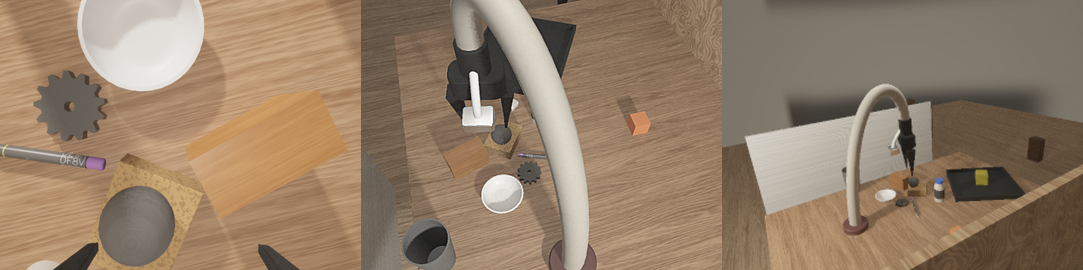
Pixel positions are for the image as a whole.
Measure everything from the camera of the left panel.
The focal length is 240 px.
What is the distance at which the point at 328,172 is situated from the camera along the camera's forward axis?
19.9 centimetres

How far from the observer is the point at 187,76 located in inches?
7.39

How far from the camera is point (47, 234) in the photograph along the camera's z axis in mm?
200

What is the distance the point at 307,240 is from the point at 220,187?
0.123m

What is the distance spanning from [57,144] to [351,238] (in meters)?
0.259

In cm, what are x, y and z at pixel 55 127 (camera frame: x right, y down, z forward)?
(-9.5, -0.6, 18.1)

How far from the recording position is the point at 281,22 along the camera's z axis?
7.27 inches

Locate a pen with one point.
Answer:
(47, 157)

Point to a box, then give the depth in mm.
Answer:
[176, 193], 167 mm

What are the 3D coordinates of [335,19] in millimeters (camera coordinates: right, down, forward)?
(120, -90, 185)

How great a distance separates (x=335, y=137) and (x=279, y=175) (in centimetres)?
3.8

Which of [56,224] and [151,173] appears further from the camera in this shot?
[56,224]

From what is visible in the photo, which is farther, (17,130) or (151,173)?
(17,130)

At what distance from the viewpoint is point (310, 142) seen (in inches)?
5.41

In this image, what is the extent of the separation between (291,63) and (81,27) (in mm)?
159

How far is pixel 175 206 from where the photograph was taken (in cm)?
16.8

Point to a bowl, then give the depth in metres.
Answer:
[141,36], 0.180 metres

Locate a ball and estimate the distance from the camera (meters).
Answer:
[136,226], 0.124 meters

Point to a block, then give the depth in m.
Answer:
(264,149), 0.137 m

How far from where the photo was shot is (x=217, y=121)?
0.192 meters

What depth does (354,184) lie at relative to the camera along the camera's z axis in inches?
7.88

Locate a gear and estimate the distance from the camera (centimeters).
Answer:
(61, 102), 17.9 centimeters
